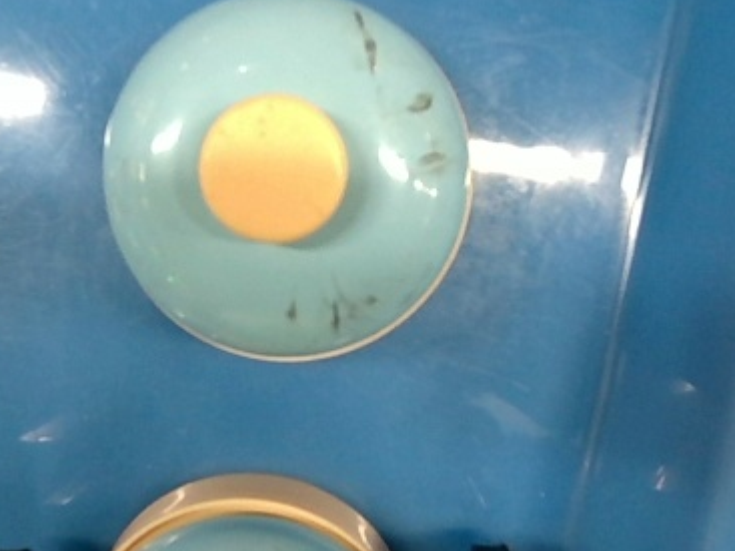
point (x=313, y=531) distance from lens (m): 0.136
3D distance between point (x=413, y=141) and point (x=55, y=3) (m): 0.078
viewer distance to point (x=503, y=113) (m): 0.147
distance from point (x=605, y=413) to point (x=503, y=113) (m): 0.060
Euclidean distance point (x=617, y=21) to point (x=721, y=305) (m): 0.055
